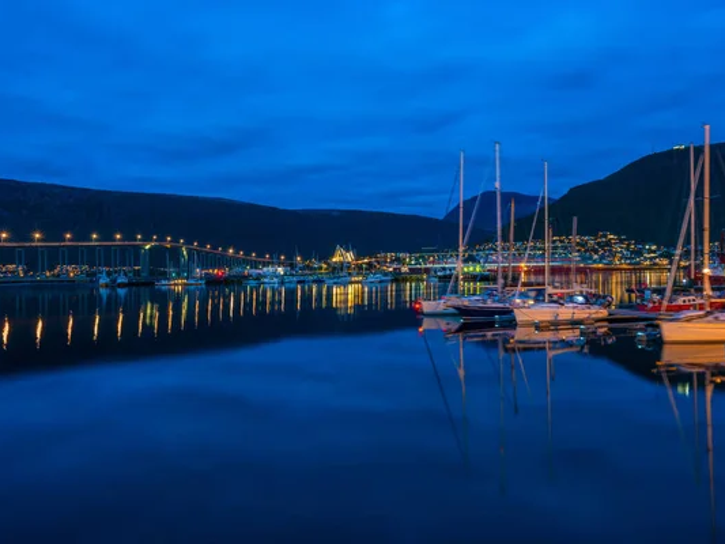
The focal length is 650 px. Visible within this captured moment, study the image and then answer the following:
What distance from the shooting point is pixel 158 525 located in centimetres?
843

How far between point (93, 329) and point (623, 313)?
89.2ft

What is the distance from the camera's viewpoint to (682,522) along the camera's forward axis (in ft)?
27.1

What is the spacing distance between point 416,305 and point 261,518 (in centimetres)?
3289

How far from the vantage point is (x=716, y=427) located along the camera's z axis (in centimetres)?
1268

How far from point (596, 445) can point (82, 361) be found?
1796 centimetres

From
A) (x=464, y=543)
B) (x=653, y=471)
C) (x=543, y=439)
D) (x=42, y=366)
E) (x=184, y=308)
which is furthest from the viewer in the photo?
(x=184, y=308)

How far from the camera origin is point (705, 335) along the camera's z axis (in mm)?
23209

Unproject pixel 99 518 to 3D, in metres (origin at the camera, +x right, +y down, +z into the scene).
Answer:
(-3.47, 3.27, 8.72)

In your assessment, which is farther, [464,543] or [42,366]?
[42,366]

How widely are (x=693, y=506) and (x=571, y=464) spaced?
2.13 metres

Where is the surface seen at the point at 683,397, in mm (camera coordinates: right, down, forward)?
(7598, 2980, 15251)

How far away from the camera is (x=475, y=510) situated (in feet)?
28.8

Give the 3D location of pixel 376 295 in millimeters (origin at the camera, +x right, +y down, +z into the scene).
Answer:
(1534, 2677, 73109)

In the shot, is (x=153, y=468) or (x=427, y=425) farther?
(x=427, y=425)

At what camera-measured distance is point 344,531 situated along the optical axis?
8.23m

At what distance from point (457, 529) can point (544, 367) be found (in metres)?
12.4

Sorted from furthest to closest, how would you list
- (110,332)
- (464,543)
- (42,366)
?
(110,332) > (42,366) > (464,543)

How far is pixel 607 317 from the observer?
107 feet

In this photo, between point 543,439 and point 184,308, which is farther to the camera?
point 184,308

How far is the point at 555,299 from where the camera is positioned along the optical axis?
38.0 m

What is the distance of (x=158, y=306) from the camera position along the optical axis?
53.6m

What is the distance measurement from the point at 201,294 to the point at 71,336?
47.0 metres
